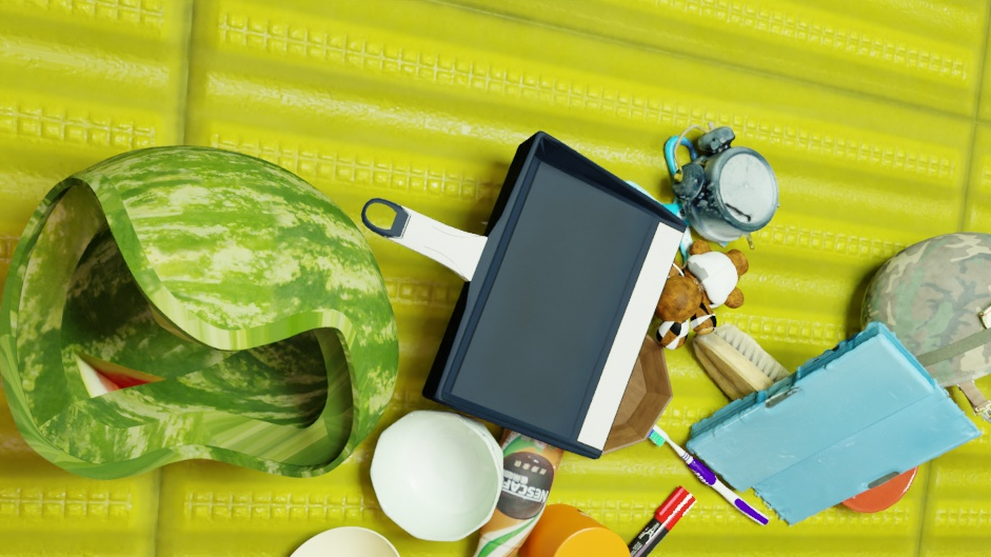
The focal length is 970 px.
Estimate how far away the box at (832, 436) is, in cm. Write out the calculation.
Opposite edges: (726, 483), (925, 369)
Real size across the view: about 22.4 cm
Apparent size = sqrt((925 - 726)^2 + (483 - 369)^2) = 229 px
Distance = focal length * real size / apparent size = 970 * 22.4 / 229 = 94.9 cm
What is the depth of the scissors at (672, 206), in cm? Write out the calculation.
Opposite edges: (627, 180), (684, 258)
Real size across the view: about 9.5 cm
Apparent size = sqrt((684 - 627)^2 + (258 - 180)^2) = 97 px
Distance = focal length * real size / apparent size = 970 * 9.5 / 97 = 95.0 cm
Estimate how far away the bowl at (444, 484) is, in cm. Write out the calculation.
Opposite edges: (369, 475), (502, 475)
Real size across the view: about 11.7 cm
Apparent size = 502 - 369 = 133 px
Distance = focal length * real size / apparent size = 970 * 11.7 / 133 = 85.3 cm
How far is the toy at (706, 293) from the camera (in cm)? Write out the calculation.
Opposite edges: (702, 238), (702, 334)
Real size across the view: about 9.2 cm
Apparent size = 334 - 238 = 96 px
Distance = focal length * real size / apparent size = 970 * 9.2 / 96 = 93.0 cm
